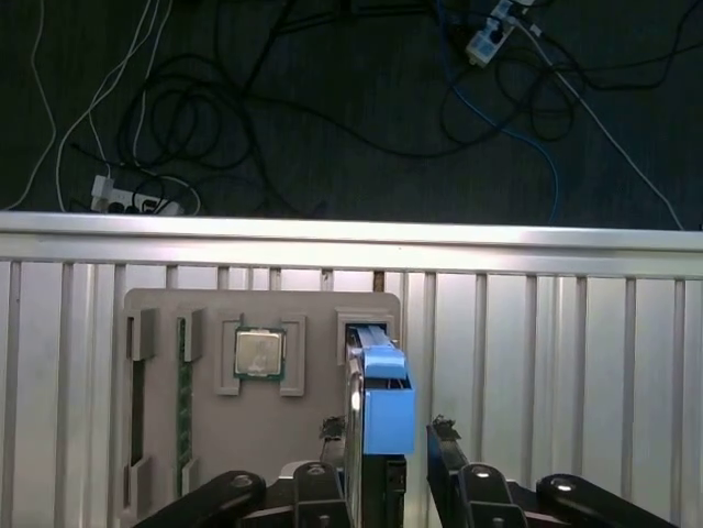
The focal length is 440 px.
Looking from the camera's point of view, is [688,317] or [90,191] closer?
[688,317]

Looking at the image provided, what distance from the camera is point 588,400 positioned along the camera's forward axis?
0.336 metres

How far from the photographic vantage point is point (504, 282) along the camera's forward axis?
0.336 m

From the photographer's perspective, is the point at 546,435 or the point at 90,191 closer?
the point at 546,435

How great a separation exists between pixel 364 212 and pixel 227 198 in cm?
36.4

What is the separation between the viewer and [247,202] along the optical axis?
1.155 meters

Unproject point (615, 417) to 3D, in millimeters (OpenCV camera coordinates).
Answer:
(206, 115, 336)

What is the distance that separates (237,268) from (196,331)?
0.056 m

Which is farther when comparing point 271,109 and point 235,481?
point 271,109

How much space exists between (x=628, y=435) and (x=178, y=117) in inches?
47.09

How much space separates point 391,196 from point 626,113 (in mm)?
679

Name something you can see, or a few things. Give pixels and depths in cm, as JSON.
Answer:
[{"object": "disk", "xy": [386, 394], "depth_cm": 17.5}, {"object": "grey holder", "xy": [220, 441], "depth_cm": 32.3}]

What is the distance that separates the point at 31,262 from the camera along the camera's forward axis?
1.075 feet

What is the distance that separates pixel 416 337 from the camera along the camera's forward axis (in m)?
0.334

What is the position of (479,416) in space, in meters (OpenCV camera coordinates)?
(0.099, 0.113, 0.334)

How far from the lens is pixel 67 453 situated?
0.326 m

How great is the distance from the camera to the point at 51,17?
3.840 ft

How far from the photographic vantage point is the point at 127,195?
3.749 ft
